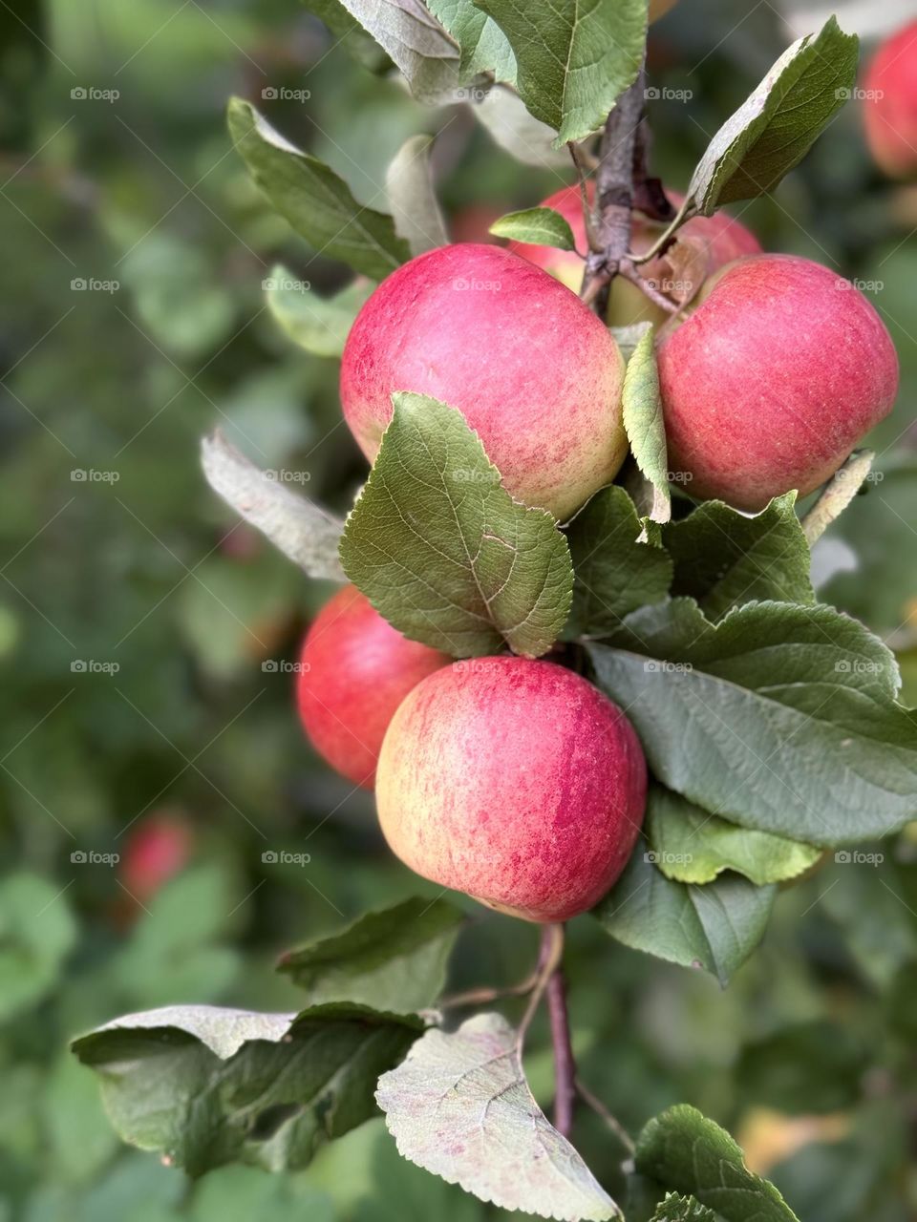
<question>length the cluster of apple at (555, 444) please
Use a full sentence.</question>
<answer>At its longest, the cluster of apple at (555, 444) measures roughly 16.9 cm.</answer>
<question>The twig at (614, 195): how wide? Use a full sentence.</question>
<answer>The twig at (614, 195) measures 0.9 cm across.</answer>
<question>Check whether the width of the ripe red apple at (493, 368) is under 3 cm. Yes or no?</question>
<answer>No.</answer>
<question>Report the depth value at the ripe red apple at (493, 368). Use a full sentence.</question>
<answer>In camera coordinates, the ripe red apple at (493, 368) has a depth of 42.6 cm.</answer>
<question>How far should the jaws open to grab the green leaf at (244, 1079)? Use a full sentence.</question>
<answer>The green leaf at (244, 1079) is approximately 4.1 cm in width.</answer>
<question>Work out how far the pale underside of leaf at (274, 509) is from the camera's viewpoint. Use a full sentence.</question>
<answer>The pale underside of leaf at (274, 509) appears at a camera distance of 50.5 cm.</answer>
